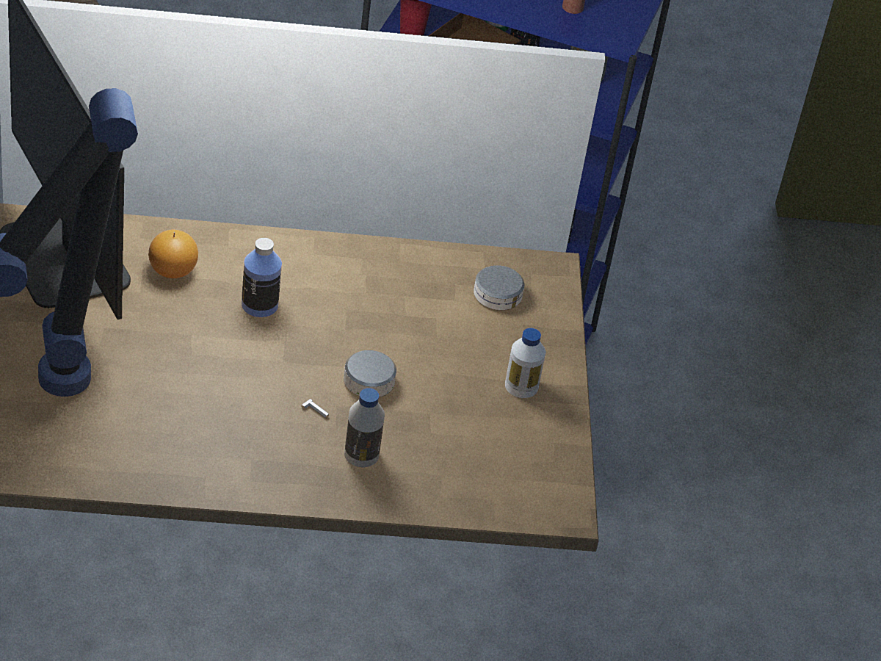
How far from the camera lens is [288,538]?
14.851ft

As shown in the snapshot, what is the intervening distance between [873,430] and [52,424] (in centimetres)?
224.8

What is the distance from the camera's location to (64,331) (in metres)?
3.367

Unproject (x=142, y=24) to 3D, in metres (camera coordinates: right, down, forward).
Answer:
(-0.518, -0.532, 3.746)

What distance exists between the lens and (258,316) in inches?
142.89

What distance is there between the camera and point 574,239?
15.415 feet

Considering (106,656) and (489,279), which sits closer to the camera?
(489,279)

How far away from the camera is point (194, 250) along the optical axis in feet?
11.961

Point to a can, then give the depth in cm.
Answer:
(498, 287), 370.0 cm

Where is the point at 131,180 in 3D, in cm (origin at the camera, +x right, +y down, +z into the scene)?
(-57.2, -27.8, 398.8)

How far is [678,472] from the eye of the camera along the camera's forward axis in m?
4.795

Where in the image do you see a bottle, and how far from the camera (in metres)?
(364, 430), 3.349 metres

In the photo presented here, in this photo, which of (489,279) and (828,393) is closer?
(489,279)

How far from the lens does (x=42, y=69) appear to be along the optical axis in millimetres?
3493

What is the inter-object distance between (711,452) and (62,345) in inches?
75.76

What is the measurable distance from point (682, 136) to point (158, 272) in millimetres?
2360

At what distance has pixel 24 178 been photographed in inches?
156.87

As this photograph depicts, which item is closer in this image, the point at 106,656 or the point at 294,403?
the point at 294,403

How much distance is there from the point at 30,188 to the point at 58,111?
55.7 centimetres
